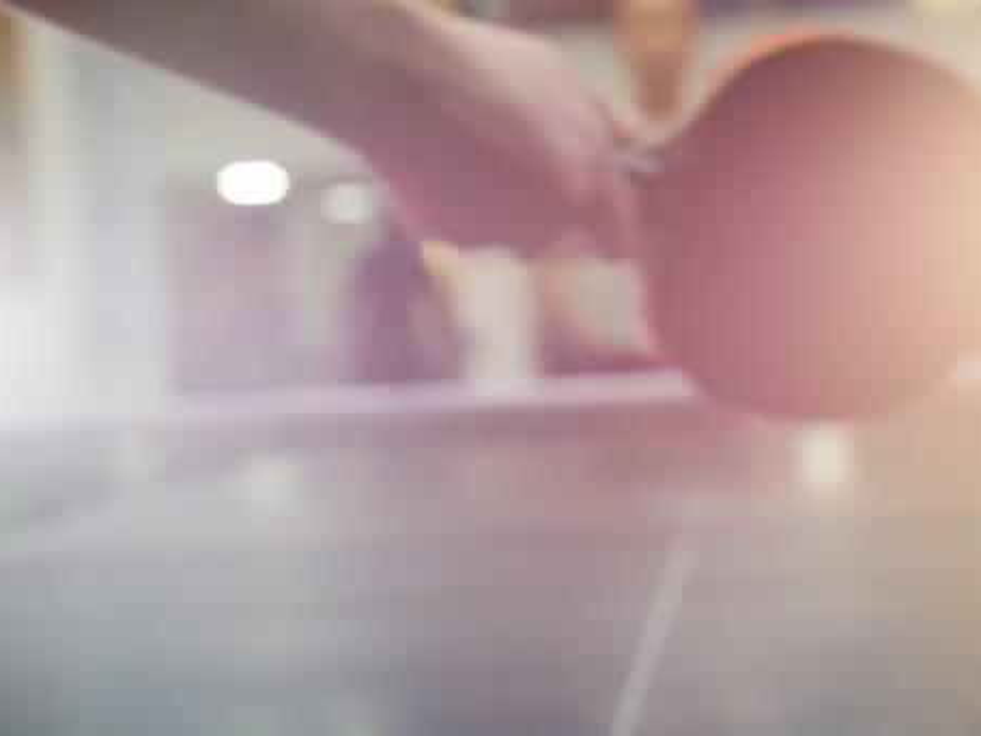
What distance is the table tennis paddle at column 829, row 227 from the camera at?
27.2 in.
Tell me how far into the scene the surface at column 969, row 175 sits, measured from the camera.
27.7 in, roughly.
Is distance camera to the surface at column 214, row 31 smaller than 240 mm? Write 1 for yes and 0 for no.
0
